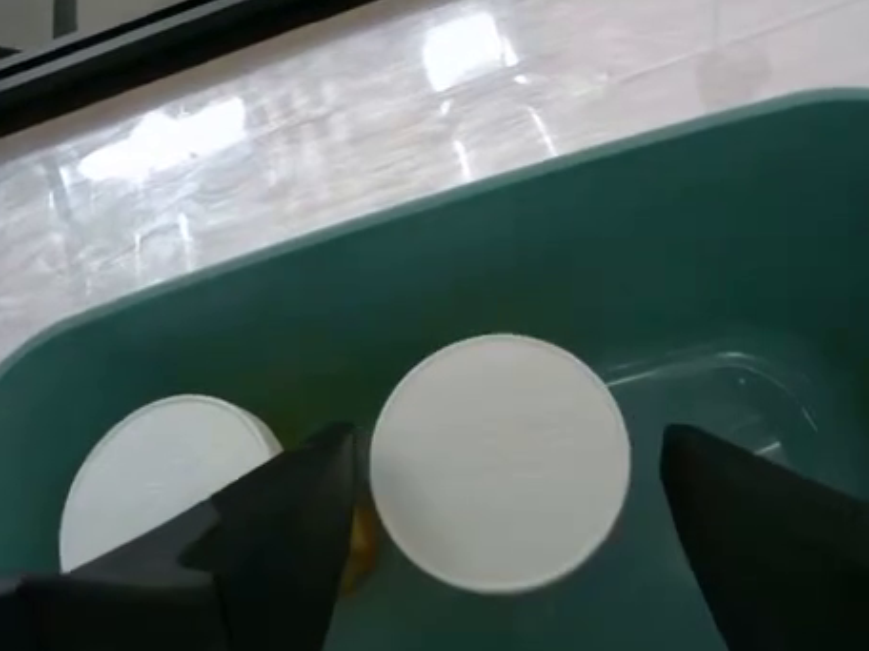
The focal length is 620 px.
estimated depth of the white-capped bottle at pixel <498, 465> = 11 centimeters
